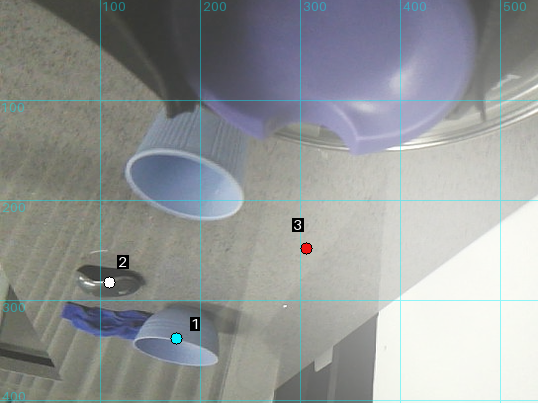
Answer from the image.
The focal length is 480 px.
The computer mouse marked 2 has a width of forty-three millimetres.
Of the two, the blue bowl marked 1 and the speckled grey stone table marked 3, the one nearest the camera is the speckled grey stone table.
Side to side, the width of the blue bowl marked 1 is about one hundred thirty-one millimetres.
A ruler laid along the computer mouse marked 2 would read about ninety-three millimetres.
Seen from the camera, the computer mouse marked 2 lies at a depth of seven hundred thirty-one millimetres.
